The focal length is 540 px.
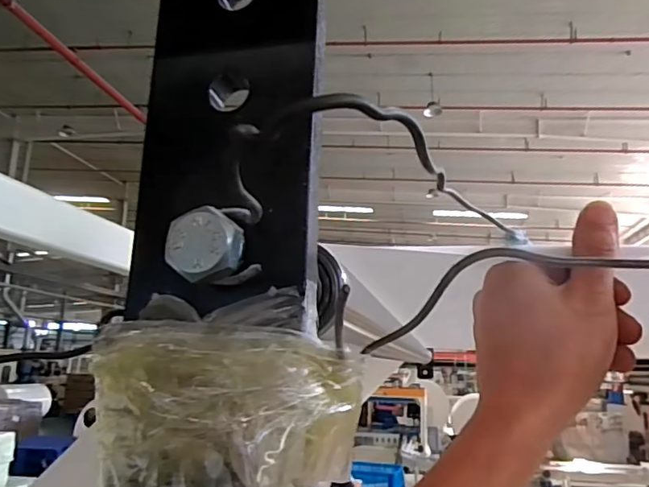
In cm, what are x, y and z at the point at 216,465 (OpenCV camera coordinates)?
(-3.4, 7.1, 17.2)

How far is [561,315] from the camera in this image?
260mm

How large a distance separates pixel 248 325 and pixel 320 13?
0.128m

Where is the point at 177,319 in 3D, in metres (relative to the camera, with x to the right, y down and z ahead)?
(-0.053, 0.028, 0.198)

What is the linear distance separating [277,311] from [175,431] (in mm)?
51

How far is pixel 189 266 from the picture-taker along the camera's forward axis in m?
0.189

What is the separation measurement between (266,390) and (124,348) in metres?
0.056

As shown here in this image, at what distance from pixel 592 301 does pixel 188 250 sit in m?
0.195

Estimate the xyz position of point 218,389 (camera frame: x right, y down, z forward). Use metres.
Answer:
(-0.035, 0.048, 0.178)

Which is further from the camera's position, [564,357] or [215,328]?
[564,357]

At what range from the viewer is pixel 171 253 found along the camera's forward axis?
191 mm

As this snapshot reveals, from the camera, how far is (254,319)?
19.1 centimetres

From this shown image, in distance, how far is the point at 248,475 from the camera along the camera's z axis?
0.165 m

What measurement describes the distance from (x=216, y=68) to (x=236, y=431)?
0.462ft

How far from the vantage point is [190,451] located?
176 mm

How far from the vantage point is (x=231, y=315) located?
195 mm

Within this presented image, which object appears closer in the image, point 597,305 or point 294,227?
point 294,227

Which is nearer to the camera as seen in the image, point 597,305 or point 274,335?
point 274,335

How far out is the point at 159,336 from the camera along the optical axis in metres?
0.191

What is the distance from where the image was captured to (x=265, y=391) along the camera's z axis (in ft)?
0.573

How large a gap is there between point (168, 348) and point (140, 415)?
0.078 ft
